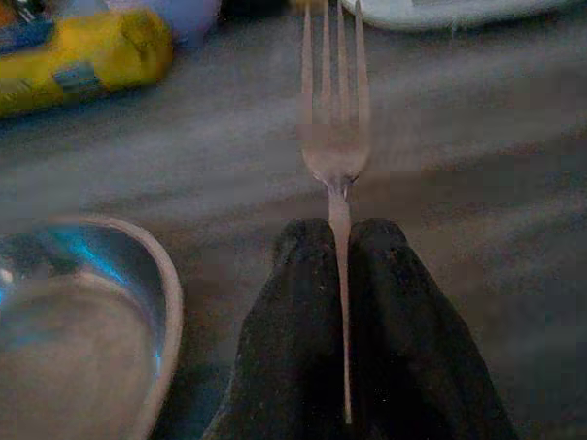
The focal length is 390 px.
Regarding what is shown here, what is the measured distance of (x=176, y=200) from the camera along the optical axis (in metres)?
0.229

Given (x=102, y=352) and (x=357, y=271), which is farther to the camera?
(x=102, y=352)

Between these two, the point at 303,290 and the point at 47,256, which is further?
the point at 47,256

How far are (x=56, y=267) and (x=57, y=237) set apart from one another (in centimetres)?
1.3

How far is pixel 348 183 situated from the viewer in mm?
122

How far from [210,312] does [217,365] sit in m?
0.025

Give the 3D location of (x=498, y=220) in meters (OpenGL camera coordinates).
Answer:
(0.093, 0.000, -0.176)

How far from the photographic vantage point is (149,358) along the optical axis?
0.495ft

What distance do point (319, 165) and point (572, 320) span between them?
104 millimetres

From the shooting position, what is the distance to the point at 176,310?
0.475ft

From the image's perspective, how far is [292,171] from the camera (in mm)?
232

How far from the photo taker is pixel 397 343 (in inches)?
2.39

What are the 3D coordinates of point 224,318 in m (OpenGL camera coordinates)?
(-0.028, -0.040, -0.161)

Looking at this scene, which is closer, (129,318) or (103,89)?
(129,318)

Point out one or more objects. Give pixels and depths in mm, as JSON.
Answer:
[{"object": "thin steel fork", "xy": [336, 130], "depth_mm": 134}]

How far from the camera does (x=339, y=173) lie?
0.407 ft

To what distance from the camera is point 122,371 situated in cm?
14.9

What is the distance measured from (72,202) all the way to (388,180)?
192 millimetres
